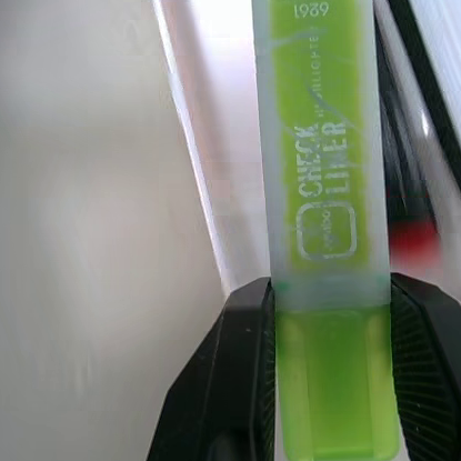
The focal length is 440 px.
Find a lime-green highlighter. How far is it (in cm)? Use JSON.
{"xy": [320, 262], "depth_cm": 8.6}
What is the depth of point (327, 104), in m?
0.084
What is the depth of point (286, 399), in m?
0.088
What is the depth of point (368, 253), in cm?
8.5
